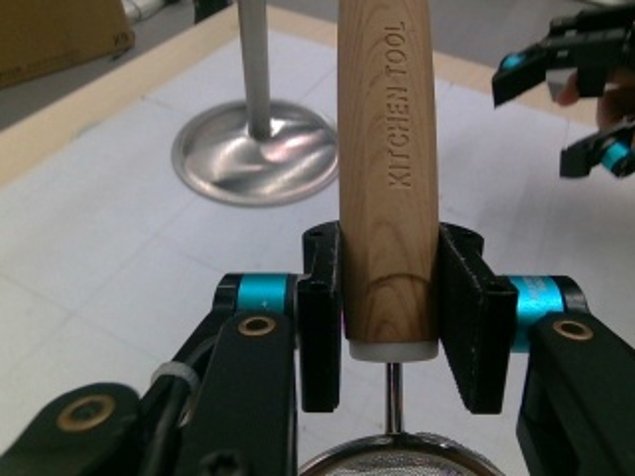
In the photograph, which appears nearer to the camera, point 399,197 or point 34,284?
point 399,197

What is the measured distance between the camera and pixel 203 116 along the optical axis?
15.72 inches

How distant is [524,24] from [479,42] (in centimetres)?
38.7

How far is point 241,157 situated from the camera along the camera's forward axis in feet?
1.19

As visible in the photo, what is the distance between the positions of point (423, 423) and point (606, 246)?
21.0 centimetres

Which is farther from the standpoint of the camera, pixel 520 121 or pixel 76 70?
pixel 76 70

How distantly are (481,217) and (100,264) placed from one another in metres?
0.28

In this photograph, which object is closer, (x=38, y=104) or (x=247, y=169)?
(x=247, y=169)

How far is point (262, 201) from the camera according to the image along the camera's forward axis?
0.33 meters

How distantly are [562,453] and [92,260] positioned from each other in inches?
11.74

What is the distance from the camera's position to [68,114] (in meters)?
0.43

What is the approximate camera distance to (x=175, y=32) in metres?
1.88

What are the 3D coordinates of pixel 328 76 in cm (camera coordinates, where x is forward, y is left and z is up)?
(46.4, -1.3, 17.4)

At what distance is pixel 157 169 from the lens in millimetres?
357

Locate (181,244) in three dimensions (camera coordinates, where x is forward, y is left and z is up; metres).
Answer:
(0.306, 0.094, -0.005)

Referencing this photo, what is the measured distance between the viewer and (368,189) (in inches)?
3.53

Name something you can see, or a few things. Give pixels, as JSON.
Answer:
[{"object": "mesh bowl", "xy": [393, 463]}]

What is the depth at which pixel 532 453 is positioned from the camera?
6.8 cm
